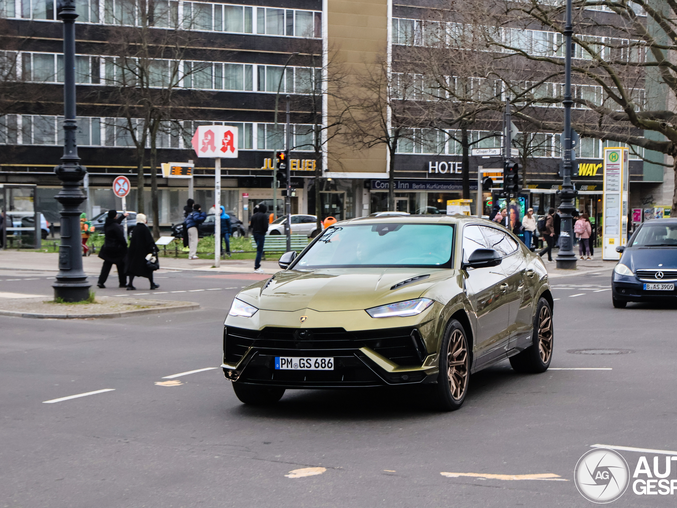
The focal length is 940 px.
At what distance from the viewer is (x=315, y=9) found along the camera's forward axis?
60.7 metres

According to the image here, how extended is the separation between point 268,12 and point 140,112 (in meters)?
14.0

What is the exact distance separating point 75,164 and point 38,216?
24.7 meters

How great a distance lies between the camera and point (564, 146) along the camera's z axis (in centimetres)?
2823

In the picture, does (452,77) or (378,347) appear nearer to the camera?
(378,347)

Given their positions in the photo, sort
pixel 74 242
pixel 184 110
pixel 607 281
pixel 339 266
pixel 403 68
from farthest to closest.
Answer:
pixel 184 110
pixel 403 68
pixel 607 281
pixel 74 242
pixel 339 266

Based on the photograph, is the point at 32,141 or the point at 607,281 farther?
the point at 32,141

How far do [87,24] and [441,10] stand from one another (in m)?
26.0

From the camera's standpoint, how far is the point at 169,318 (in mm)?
14974

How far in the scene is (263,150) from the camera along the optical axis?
6003 cm

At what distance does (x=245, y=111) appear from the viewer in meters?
59.6

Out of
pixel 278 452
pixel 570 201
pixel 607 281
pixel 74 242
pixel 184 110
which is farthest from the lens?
pixel 184 110

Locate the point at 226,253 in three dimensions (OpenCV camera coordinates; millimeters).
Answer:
(-4061, -32, 33974)

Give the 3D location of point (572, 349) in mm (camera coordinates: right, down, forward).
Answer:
(2763, 1123, 11050)

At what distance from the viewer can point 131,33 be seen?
1860 inches

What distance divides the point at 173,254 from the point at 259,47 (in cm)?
2804

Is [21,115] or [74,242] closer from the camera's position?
[74,242]

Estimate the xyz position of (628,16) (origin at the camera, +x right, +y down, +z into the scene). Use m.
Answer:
(9.42, -7.71, 30.39)

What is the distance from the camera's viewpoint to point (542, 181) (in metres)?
68.6

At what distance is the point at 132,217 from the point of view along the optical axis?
5058 centimetres

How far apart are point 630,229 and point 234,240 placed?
2075 cm

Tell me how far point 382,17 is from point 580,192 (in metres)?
18.1

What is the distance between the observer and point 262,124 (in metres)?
60.3
